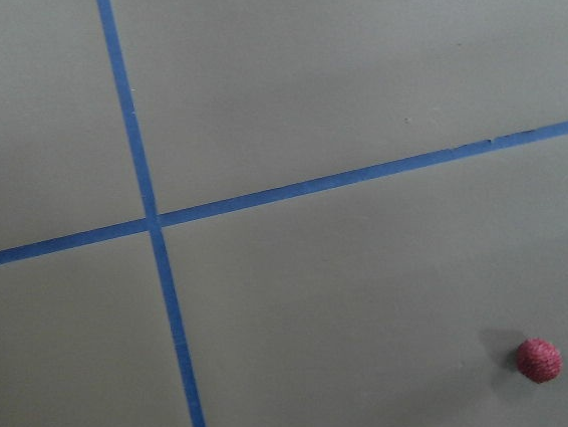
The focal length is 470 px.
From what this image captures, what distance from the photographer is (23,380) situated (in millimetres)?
344

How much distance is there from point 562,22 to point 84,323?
0.44 meters

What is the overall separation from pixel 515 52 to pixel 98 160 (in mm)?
331

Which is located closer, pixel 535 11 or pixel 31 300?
pixel 31 300

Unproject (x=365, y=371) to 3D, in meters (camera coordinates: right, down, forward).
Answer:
(0.063, 0.121, 0.355)

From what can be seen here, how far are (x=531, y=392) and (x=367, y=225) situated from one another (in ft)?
0.60

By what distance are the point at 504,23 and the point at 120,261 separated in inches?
13.69

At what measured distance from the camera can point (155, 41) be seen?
1.166 ft

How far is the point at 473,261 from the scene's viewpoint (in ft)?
1.18

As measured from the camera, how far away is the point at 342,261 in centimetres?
35.7

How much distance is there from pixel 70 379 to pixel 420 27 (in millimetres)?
377

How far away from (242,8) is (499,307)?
0.30m

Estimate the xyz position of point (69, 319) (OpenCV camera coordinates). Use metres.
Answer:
(-0.160, 0.080, 0.347)

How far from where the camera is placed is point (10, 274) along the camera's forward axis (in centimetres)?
34.6

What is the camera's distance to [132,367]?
348 millimetres

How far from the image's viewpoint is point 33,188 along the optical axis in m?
0.35

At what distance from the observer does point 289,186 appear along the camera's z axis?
35.7 cm

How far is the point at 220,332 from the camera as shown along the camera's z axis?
0.35 metres

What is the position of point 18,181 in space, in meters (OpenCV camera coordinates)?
(-0.198, -0.024, 0.348)
